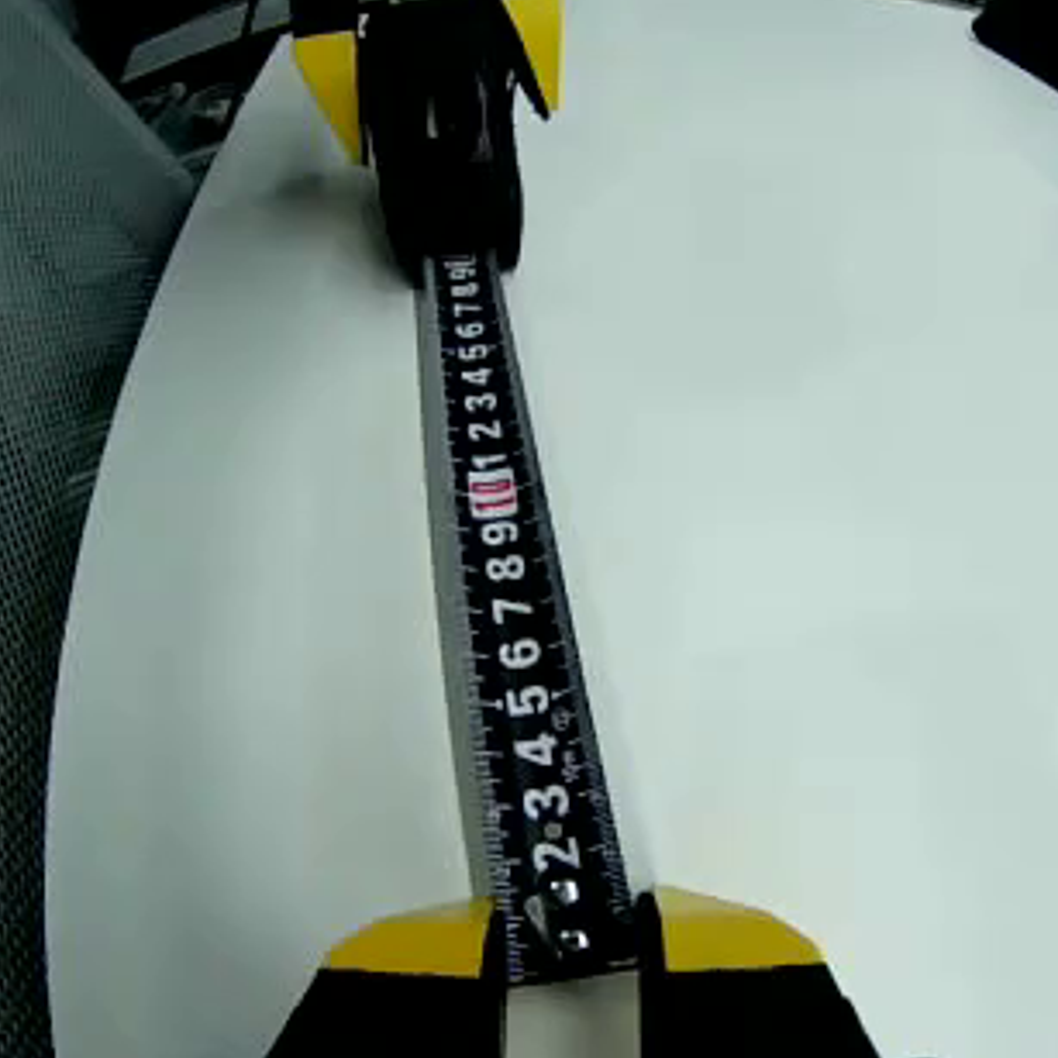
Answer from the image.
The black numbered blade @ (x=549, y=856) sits 123 millimetres from the camera.
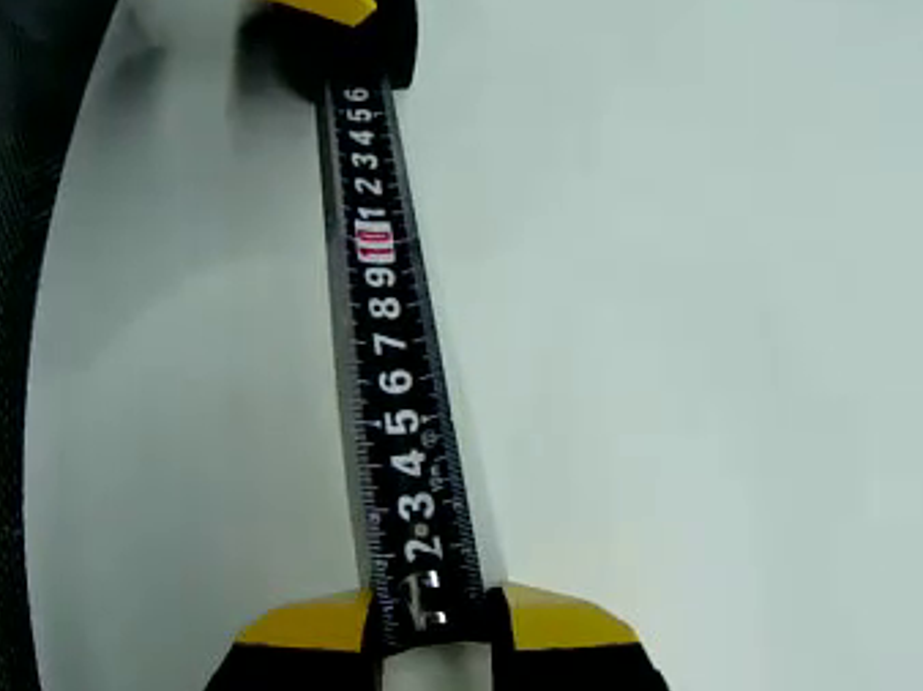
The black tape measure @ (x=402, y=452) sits 128 millimetres from the camera.
